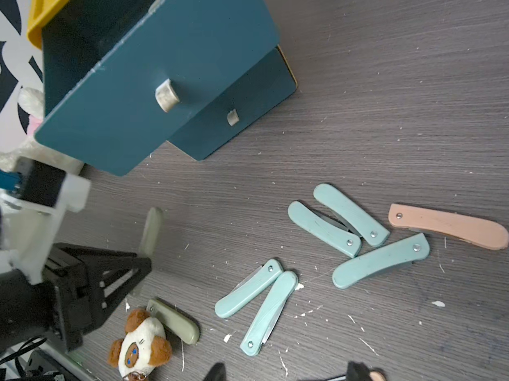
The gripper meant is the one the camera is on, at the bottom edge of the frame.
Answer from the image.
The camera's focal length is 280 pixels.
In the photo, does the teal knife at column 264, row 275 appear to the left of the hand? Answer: yes
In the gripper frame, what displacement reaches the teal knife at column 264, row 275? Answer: left: 3.7cm, down: 11.2cm and forward: 19.8cm
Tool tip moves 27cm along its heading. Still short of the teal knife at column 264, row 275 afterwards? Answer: no
